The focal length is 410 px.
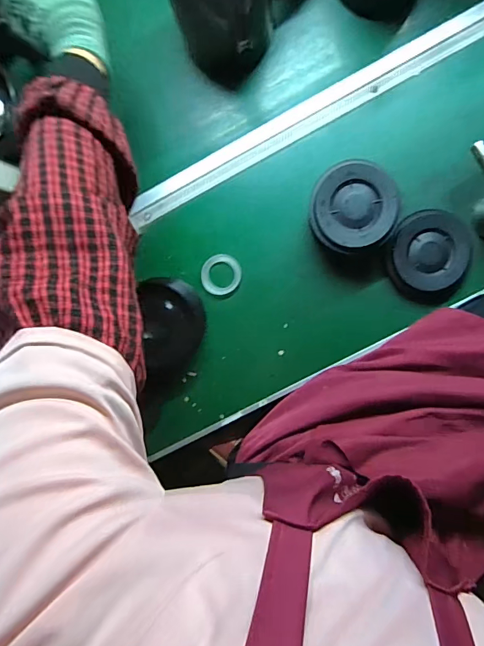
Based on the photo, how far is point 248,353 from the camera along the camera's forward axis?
641 mm

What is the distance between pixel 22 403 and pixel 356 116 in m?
0.564

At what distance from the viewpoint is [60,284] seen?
0.936 ft

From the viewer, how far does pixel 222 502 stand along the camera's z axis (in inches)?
10.78

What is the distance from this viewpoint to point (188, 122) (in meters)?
0.637

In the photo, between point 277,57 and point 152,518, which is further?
point 277,57

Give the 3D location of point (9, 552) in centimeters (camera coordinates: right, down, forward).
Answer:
(-10.2, 10.2, 18.4)

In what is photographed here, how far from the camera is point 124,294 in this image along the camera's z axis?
1.017ft

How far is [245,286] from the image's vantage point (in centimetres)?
63.0

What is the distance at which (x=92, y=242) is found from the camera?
0.318 meters

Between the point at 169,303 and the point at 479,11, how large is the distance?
58.4 cm

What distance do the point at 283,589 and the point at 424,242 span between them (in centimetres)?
50.2

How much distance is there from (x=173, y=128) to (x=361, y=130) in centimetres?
27.9

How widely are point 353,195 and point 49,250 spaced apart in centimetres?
38.7

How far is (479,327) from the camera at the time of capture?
0.513 m

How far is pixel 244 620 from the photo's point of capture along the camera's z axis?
0.645ft

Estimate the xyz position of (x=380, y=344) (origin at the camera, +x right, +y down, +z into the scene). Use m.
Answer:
(0.205, 0.032, 0.585)

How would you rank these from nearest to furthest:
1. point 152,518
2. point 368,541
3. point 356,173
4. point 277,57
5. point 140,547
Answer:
point 140,547 → point 152,518 → point 368,541 → point 356,173 → point 277,57

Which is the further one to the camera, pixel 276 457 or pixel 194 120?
pixel 194 120

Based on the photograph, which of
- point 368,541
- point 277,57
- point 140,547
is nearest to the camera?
point 140,547

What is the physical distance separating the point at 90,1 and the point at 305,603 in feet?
1.786

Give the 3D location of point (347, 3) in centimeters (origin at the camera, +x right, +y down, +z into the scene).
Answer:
(14.6, -43.5, 57.0)
